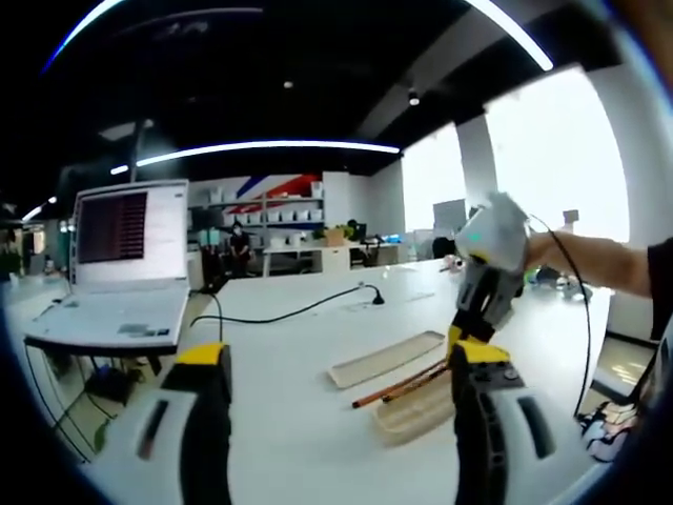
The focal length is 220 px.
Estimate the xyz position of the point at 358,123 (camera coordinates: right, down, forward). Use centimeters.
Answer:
(24.4, -208.6, 322.8)

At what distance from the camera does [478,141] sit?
2.34 metres

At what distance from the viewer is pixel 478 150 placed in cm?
237.7

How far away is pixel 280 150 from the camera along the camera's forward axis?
4408 mm

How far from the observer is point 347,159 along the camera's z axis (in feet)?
17.49

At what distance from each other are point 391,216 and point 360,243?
1.99 metres

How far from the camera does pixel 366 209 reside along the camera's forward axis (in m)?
5.64

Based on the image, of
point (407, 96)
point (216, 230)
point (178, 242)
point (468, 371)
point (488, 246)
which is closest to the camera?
point (468, 371)

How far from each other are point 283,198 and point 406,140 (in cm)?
301.9

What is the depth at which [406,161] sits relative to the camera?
417.7 cm

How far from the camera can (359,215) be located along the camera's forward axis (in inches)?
219.00

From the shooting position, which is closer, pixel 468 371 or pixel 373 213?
pixel 468 371

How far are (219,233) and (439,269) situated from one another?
137.27 inches

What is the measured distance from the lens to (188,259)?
2.91m

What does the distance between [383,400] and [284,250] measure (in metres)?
3.00

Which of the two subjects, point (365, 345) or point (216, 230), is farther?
point (216, 230)

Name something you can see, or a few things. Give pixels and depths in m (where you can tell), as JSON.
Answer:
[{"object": "black cable", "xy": [285, 317]}, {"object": "open laptop", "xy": [115, 264]}, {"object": "trays", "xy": [383, 360], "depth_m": 0.340}]

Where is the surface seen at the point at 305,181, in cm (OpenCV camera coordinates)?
(-92.3, -166.2, 515.9)
